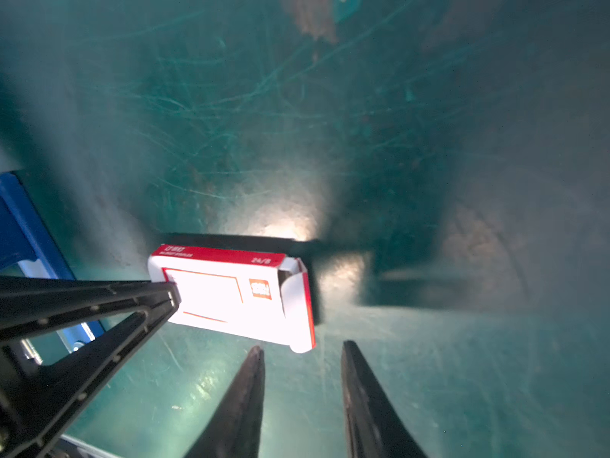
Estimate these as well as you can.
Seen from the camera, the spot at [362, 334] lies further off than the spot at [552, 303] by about 3.0 centimetres.
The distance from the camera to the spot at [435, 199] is 8.2 centimetres.
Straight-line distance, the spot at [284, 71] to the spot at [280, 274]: 6.7 centimetres.
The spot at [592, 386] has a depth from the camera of 9.6 centimetres.
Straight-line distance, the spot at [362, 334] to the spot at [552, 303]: 6.5 centimetres.
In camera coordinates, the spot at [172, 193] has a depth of 11.4 centimetres.
